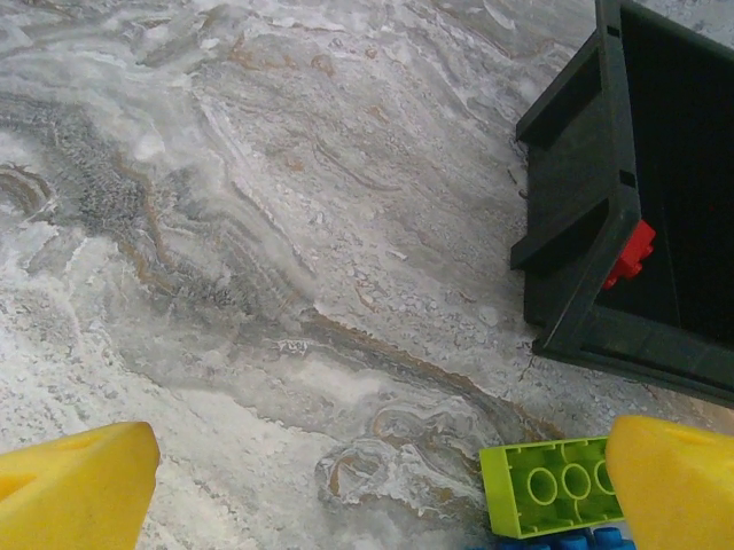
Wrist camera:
Relative to the point at (188, 360), the point at (233, 187) is further back by 3.5 centimeters.
Relative to the point at (186, 299), the point at (552, 108) is further back by 6.1 centimeters.
In the real scene, the point at (188, 360) and the point at (699, 252) are separated by 27.4 centimeters, point to point.
In camera coordinates, the point at (699, 252) has a depth of 25.4 centimeters.
